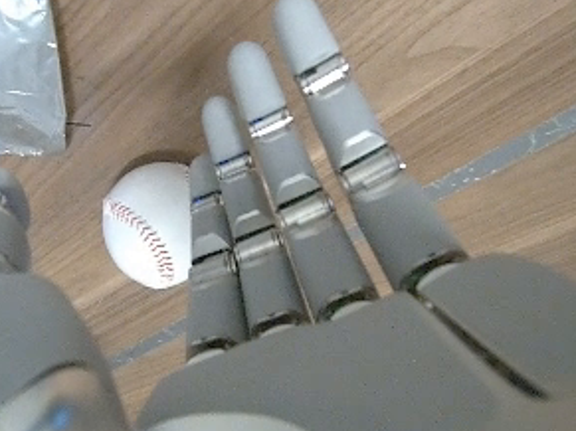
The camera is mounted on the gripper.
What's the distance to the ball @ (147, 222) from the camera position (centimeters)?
23.1
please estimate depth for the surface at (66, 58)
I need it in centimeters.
22.9
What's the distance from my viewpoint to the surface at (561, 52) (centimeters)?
27.0
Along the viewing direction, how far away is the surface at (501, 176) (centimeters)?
32.6
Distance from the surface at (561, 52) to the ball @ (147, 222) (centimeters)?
24.4
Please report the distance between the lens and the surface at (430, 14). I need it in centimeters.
24.4
